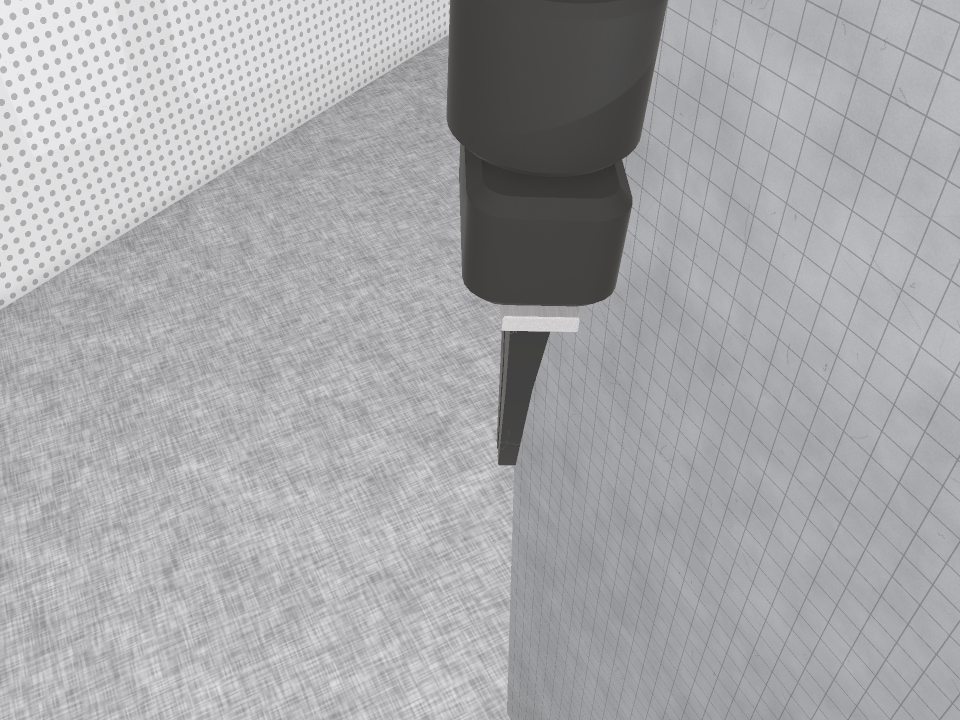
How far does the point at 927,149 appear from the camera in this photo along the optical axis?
1.220 ft

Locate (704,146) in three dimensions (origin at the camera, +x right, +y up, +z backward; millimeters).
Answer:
(125, 119, -503)

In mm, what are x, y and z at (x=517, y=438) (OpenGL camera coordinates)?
(15, -31, -362)

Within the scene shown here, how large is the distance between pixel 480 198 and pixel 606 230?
0.120ft

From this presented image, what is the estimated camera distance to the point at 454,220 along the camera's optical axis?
2326 mm

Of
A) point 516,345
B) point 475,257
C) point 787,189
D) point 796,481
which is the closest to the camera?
point 475,257

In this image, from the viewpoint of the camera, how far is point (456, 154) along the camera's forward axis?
8.381 feet

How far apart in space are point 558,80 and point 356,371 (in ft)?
5.66

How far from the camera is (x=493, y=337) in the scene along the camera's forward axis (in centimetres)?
200.6

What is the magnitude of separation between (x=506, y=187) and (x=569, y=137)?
22mm

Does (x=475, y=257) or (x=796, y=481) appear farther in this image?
(x=796, y=481)

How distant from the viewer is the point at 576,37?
0.23 meters

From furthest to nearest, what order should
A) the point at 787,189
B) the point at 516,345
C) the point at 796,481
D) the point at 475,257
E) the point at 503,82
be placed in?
the point at 796,481, the point at 787,189, the point at 516,345, the point at 475,257, the point at 503,82

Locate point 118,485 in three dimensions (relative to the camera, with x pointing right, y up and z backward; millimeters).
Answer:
(-687, -238, -1717)

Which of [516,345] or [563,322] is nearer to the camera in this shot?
[563,322]

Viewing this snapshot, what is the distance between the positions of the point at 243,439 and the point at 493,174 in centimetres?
162.4

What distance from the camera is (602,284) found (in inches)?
10.61

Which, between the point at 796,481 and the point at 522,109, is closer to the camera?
the point at 522,109

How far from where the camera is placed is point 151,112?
2.22m

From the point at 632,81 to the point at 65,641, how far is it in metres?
1.53

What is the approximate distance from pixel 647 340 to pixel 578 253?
0.38 metres

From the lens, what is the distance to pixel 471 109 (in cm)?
25.2

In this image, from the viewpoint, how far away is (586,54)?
231 mm
